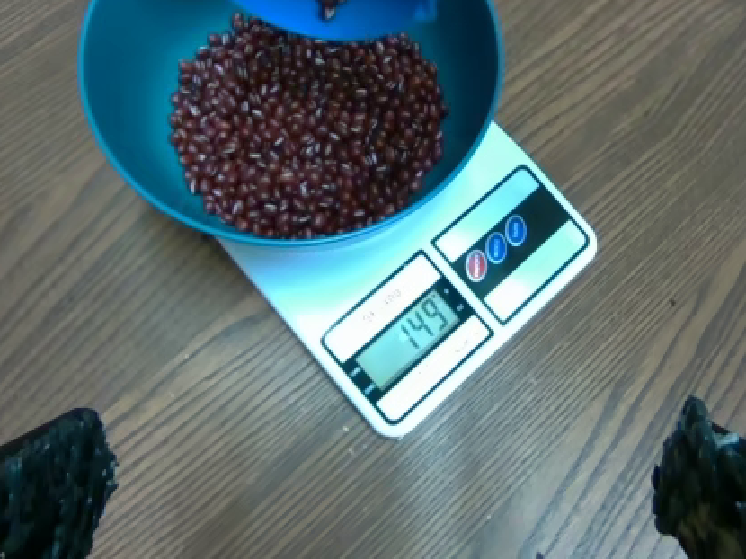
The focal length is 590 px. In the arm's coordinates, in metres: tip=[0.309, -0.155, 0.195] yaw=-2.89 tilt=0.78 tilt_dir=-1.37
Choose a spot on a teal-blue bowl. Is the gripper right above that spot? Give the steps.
Teal-blue bowl: at (160, 8)
Where the gripper would land: (372, 435)
Error right in the picture ≈ -0.102 m
Error up in the picture ≈ 0.183 m
Picture right, in the arm's axes = (cos(yaw), sin(yaw)) = (cos(-2.89), sin(-2.89)) = (-0.969, -0.249)
Picture up, in the arm's axes = (-sin(yaw), cos(yaw)) = (0.249, -0.969)
Move = error right × picture right + error up × picture up = -0.102 × (-0.969, -0.249) + 0.183 × (0.249, -0.969) = (0.144, -0.152) m
Target = tip + move = (0.309, -0.155) + (0.144, -0.152) = (0.453, -0.307) m
Distance to move = √(0.144² + (-0.152)²) = 0.209 m
Lined up (within 0.02 m)? 0.209 ≥ 0.02, so no
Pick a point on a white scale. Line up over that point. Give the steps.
White scale: at (403, 301)
Where the gripper would land: (372, 435)
Error right in the picture ≈ 0.014 m
Error up in the picture ≈ 0.062 m
Picture right, in the arm's axes = (cos(yaw), sin(yaw)) = (cos(-2.89), sin(-2.89)) = (-0.969, -0.249)
Picture up, in the arm's axes = (-sin(yaw), cos(yaw)) = (0.249, -0.969)
Move = error right × picture right + error up × picture up = 0.014 × (-0.969, -0.249) + 0.062 × (0.249, -0.969) = (0.002, -0.064) m
Target = tip + move = (0.309, -0.155) + (0.002, -0.064) = (0.311, -0.219) m
Distance to move = √(0.002² + (-0.064)²) = 0.064 m
Lined up to begin with (within 0.02 m)? 0.064 ≥ 0.02, so no
